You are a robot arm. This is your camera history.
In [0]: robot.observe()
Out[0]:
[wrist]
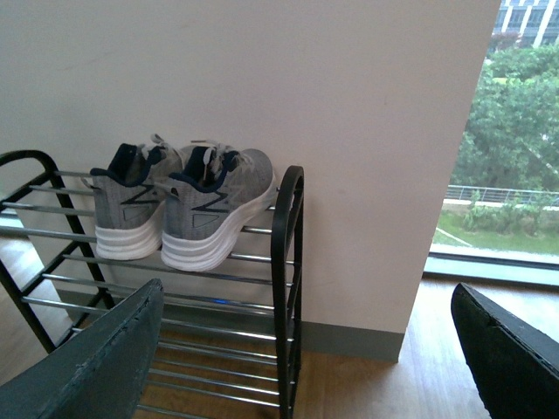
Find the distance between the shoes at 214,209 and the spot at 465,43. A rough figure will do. 39 cm
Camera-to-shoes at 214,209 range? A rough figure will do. 41 cm
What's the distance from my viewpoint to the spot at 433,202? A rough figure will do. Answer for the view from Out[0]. 58 cm
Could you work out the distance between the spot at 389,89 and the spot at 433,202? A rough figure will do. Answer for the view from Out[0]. 21 cm
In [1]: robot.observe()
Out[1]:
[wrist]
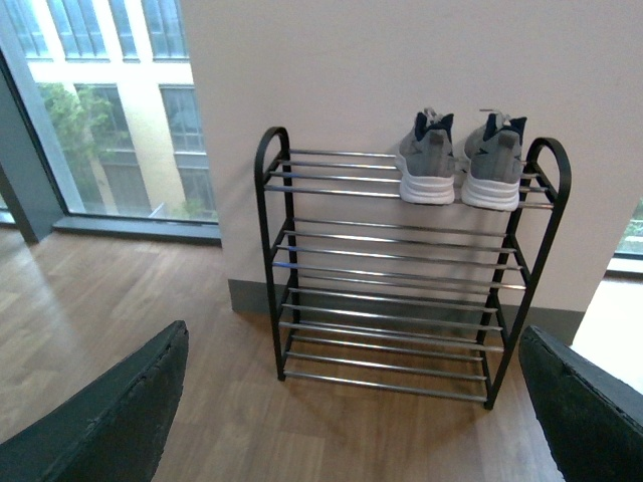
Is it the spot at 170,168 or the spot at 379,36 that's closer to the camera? the spot at 379,36
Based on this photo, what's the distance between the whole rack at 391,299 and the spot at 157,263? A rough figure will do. 87 cm
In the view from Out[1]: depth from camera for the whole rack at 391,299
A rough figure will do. 93 cm
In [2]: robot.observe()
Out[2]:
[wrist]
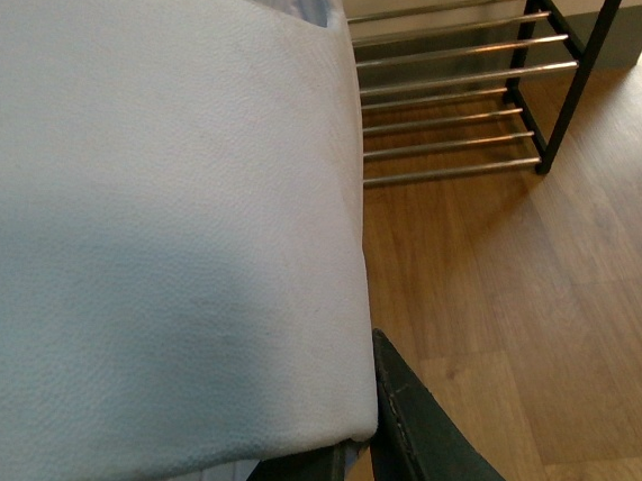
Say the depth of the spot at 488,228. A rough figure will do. 63 cm
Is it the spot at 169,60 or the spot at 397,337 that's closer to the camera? the spot at 169,60
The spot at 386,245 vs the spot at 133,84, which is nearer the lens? the spot at 133,84
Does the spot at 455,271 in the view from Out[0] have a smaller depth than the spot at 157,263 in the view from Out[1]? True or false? true
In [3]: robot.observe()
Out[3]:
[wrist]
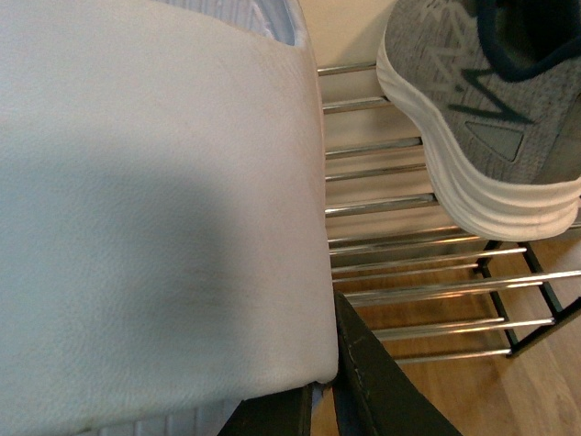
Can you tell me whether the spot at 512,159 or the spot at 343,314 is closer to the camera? the spot at 343,314
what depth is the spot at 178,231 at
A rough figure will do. 6 cm
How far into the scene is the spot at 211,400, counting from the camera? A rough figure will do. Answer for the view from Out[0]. 81 cm
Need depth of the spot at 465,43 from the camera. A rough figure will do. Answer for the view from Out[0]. 45 cm
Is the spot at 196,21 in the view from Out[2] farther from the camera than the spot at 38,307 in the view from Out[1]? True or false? false
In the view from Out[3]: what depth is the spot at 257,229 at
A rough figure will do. 7 cm
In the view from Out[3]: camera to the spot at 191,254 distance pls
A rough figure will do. 6 cm
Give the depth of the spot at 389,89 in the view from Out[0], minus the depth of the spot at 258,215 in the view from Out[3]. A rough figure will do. 43 cm
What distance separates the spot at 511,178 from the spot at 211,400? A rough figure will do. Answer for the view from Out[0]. 97 cm
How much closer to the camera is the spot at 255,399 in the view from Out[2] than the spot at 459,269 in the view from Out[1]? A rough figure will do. 84 cm
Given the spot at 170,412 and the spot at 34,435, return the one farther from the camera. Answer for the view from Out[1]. the spot at 170,412
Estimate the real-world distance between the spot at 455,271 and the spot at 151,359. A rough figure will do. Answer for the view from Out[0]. 123 cm
